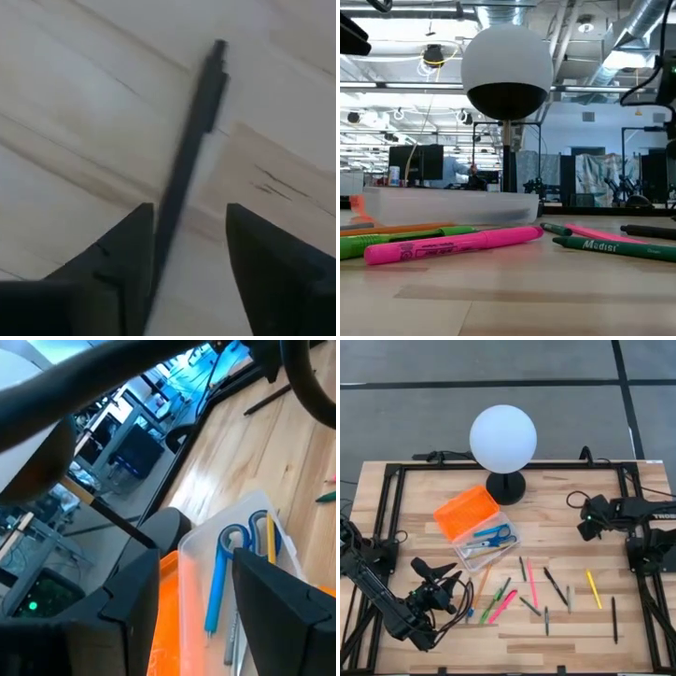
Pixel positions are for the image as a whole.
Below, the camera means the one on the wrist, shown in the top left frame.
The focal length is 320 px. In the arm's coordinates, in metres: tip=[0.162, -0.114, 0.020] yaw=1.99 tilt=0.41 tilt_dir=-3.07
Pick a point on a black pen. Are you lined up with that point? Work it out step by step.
Black pen: pixel (198, 110)
Going straight down, the gripper lands at: (171, 203)
Offset right in the image ≈ 0.012 m
Offset up in the image ≈ 0.043 m
Image right, in the arm's axes = (cos(yaw), sin(yaw)) = (cos(1.99), sin(1.99)) = (-0.407, 0.913)
Image up, in the arm's axes = (-sin(yaw), cos(yaw)) = (-0.913, -0.407)
Move = offset right × image right + offset up × image up = 0.012 × (-0.407, 0.913) + 0.043 × (-0.913, -0.407) = (-0.044, -0.007) m
Goal = tip + move = (0.162, -0.114) + (-0.044, -0.007) = (0.118, -0.121) m
Length of the move = √((-0.044)² + (-0.007)²) = 0.045 m
Lined up (within 0.02 m)? 0.045 ≥ 0.02, so no
